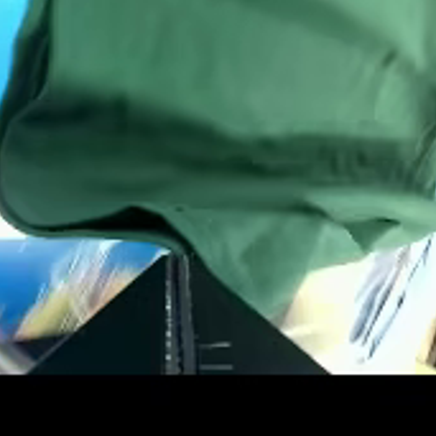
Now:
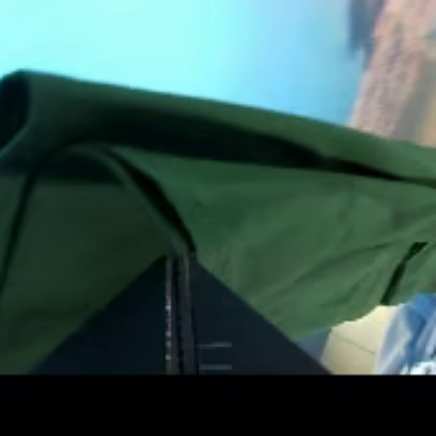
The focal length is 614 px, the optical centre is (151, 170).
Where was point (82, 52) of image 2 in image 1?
out of view
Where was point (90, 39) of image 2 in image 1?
out of view
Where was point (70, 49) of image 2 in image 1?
out of view
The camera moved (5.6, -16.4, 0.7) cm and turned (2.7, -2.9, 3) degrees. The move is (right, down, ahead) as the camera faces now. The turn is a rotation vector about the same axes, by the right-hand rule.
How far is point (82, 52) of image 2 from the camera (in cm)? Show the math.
In image 1: out of view, so can't triangulate
Depth by eye ≈ 22.5 cm
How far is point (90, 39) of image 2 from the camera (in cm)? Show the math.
In image 1: out of view, so can't triangulate
Depth by eye ≈ 22.7 cm
